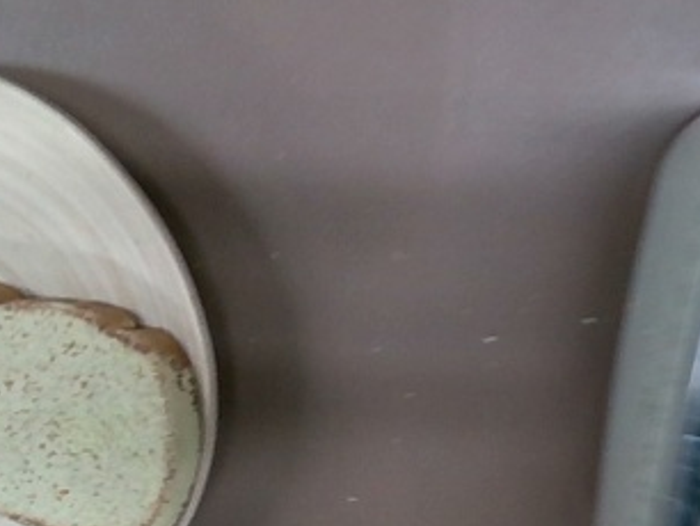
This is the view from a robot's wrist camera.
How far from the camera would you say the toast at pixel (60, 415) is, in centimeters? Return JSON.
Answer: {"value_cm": 42.8}
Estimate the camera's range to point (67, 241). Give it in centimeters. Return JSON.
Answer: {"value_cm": 43.4}
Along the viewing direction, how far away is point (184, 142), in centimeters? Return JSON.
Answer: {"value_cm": 44.2}
